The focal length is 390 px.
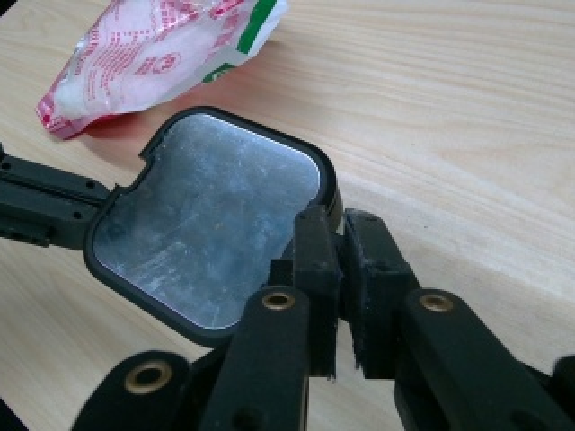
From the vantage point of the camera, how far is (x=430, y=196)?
20.7 cm

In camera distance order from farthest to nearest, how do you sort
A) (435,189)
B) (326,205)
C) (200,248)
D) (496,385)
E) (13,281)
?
(13,281) → (435,189) → (200,248) → (326,205) → (496,385)

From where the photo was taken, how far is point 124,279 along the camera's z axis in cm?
12.9

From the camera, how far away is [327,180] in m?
0.110

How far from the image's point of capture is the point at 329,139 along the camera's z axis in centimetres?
24.2

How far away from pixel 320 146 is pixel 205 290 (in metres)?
0.145

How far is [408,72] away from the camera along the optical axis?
0.248m

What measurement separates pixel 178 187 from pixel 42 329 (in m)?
0.168

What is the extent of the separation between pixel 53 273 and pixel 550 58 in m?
0.336

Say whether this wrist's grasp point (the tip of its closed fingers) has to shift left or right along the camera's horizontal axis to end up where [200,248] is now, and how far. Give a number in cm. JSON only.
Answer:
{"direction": "left", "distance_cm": 4.2}

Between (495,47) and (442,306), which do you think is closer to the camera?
(442,306)

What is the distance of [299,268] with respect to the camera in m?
0.075

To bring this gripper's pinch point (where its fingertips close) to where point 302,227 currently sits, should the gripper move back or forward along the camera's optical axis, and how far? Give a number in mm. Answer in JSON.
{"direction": "back", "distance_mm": 20}

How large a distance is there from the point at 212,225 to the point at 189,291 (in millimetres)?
23

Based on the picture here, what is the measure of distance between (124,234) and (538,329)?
17.4 centimetres

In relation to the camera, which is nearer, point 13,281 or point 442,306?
point 442,306

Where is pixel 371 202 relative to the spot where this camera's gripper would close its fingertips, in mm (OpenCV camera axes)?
(34, -14, 104)

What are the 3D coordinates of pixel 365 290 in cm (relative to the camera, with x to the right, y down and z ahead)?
(1.5, 1.4, 7.5)

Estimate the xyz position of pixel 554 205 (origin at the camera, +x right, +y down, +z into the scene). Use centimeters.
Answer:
(13.2, -0.5, 18.7)

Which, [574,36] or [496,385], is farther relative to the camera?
[574,36]

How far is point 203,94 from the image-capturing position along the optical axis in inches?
11.54

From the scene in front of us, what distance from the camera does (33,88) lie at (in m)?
0.361

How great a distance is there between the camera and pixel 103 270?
131 millimetres

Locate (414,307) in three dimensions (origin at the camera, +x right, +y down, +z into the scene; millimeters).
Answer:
(22, 16, 68)

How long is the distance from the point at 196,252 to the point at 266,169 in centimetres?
3.7

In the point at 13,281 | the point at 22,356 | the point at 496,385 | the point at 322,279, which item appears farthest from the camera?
the point at 13,281

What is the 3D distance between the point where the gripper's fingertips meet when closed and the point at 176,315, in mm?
51
